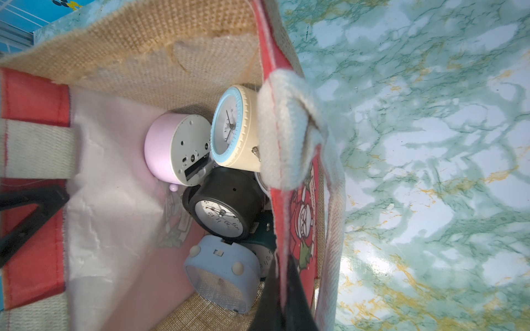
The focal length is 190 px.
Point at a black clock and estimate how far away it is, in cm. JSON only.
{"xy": [223, 203], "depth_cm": 21.3}
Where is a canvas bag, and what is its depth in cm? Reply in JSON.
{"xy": [164, 54], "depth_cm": 10.3}
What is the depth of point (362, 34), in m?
0.282
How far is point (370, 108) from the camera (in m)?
0.277
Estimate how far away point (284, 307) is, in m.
0.064
